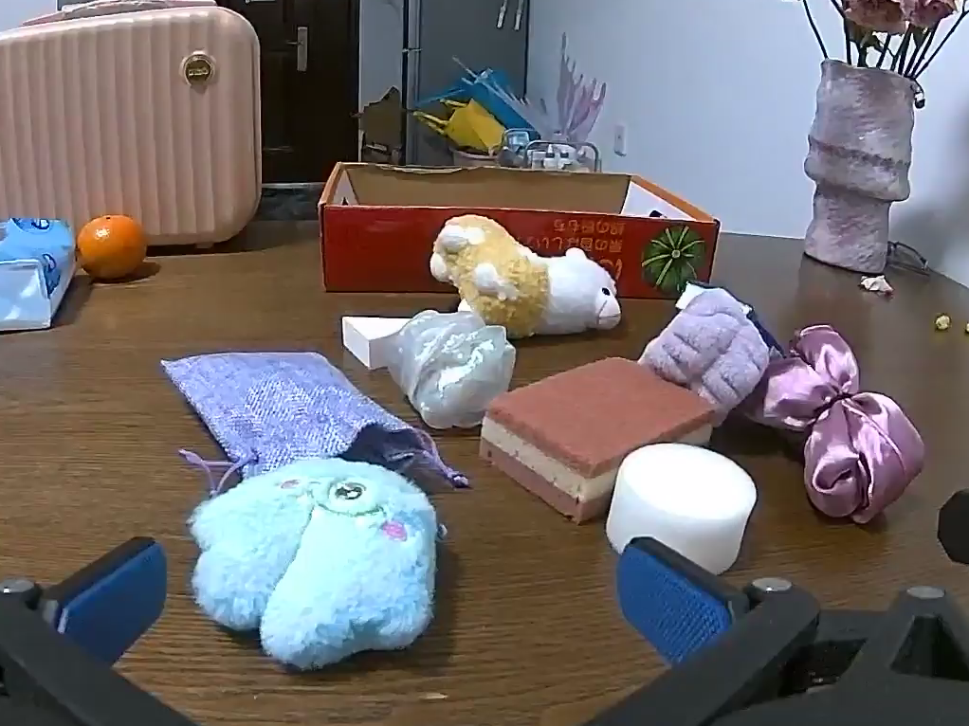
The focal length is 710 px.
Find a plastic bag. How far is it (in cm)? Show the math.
Location: (453, 363)
Edge pixels: (390, 370), (512, 370)
Apparent size = 512 - 390 = 122 px
Physical size ≈ 6.3 cm
Distance from the camera = focal length × physical size / apparent size = 710 × 6.3 / 122 = 36.7 cm
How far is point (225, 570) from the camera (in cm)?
22.6
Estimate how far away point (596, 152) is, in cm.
213.3
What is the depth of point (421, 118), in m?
2.87
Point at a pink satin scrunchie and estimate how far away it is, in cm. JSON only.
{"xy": [864, 453], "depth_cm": 27.4}
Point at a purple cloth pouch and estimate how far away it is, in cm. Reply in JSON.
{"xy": [274, 409], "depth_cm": 30.9}
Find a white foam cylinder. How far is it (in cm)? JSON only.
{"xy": [680, 496], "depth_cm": 25.7}
